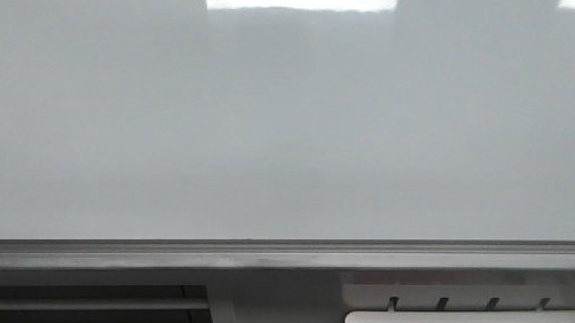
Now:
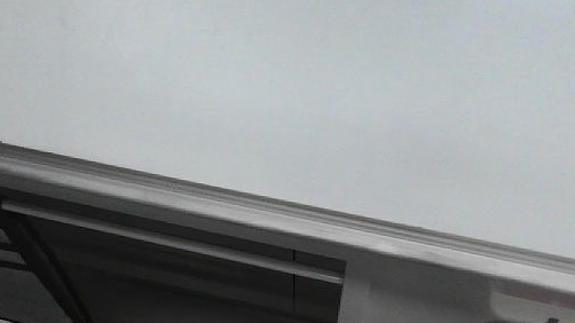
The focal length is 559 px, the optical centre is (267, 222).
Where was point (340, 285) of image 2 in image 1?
[208, 310]
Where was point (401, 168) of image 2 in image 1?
[220, 191]
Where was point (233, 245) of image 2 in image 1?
[98, 294]
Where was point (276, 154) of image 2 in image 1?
[108, 198]
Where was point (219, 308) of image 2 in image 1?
out of view
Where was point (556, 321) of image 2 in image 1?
[396, 299]
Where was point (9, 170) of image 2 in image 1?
out of view
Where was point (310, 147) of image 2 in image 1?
[137, 186]
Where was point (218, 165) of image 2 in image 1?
[55, 219]
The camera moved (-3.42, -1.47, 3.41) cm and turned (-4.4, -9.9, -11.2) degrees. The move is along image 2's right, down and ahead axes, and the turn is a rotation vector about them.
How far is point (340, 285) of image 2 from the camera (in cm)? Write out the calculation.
Same point in image 1: (208, 310)
Lens distortion: small
Without the rotation = (208, 310) rotated by (4.4, 9.9, 11.2) degrees = (293, 263)
Parallax in x = 293 - 340 = -47 px
Pixels from centre = 293 - 267 = 26 px
Depth = (focal length * move right - pixels from centre * move ahead) / parallax = (559 * (-3.42) - 26 * 3.41) / (-47) = (-1911.78 - 88.66) / (-47) = -2000.44 / (-47) = 42.6 cm
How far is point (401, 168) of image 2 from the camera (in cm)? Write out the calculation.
Same point in image 1: (220, 191)
Lens distortion: small
Without the rotation = (220, 191) rotated by (4.4, 9.9, 11.2) degrees = (327, 149)
Parallax in x = 327 - 401 = -74 px
Pixels from centre = 327 - 267 = 60 px
Depth = (focal length * move right - pixels from centre * move ahead) / parallax = (559 * (-3.42) - 60 * 3.41) / (-74) = (-1911.78 - 204.6) / (-74) = -2116.38 / (-74) = 28.6 cm
